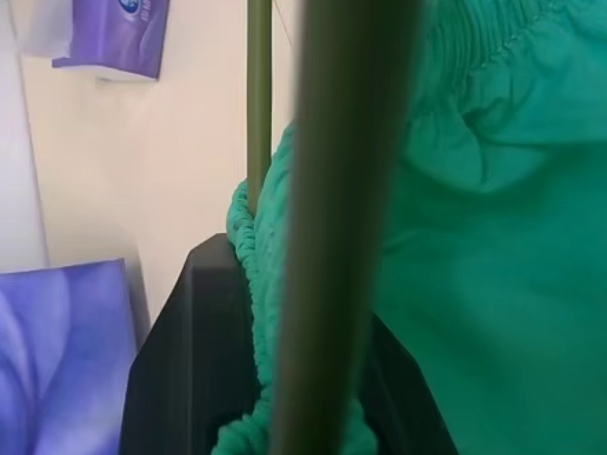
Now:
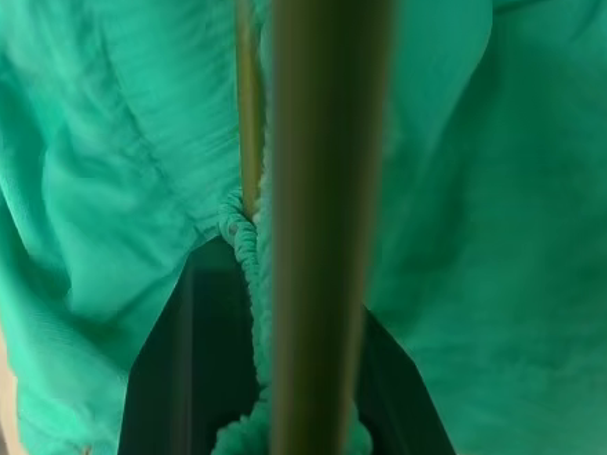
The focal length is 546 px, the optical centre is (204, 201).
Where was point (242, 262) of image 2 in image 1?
moved
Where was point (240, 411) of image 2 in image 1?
on the gripper
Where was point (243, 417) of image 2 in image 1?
on the gripper
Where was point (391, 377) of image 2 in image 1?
on the gripper
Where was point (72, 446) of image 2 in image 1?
out of view
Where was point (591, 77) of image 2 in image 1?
out of view
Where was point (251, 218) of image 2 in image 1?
moved
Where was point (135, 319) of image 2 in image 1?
out of view
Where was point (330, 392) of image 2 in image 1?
on the gripper
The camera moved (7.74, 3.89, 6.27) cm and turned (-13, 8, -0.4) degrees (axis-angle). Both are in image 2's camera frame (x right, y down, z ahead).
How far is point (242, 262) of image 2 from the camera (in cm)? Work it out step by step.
In image 1: it moved, so can't triangulate
Depth ~ 8.4 cm
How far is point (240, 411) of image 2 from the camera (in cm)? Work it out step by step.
In image 1: it moves with the camera, so can't triangulate
Depth ~ 6.4 cm
